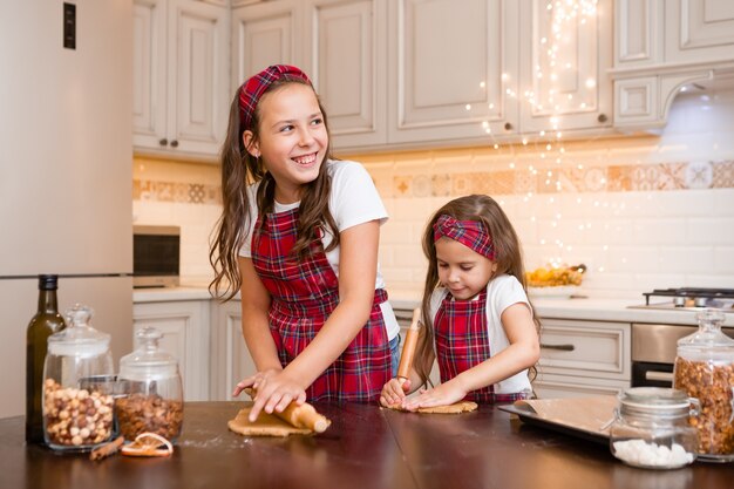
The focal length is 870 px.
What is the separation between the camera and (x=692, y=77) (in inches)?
106

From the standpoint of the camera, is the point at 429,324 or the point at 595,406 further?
the point at 429,324

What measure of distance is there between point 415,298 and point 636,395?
1963mm

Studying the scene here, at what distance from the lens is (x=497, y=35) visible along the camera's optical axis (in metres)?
3.09

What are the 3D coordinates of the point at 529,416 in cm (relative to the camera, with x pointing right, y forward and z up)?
(23, 122, -24)

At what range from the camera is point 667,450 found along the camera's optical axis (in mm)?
1001

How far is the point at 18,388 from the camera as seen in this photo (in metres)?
2.67

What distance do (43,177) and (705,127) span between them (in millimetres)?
2205

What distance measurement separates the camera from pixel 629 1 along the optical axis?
280 centimetres

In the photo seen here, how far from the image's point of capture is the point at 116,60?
9.70 feet

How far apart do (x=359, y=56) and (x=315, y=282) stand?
75.1 inches

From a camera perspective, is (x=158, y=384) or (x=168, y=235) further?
(x=168, y=235)

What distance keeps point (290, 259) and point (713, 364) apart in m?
0.87

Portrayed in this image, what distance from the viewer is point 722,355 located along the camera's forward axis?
106 centimetres

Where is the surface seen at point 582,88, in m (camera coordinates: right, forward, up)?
(0.72, 2.93, 0.52)

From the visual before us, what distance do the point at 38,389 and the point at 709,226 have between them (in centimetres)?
244

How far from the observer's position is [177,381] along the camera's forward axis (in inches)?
44.5

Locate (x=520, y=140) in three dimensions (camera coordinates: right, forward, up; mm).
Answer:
(542, 3092, 370)

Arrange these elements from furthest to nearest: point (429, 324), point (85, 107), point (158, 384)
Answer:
point (85, 107)
point (429, 324)
point (158, 384)

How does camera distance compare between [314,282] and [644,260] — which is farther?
[644,260]

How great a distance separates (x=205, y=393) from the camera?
11.6 ft

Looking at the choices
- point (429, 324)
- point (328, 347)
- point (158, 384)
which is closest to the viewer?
point (158, 384)

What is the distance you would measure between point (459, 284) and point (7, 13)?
1.74 m
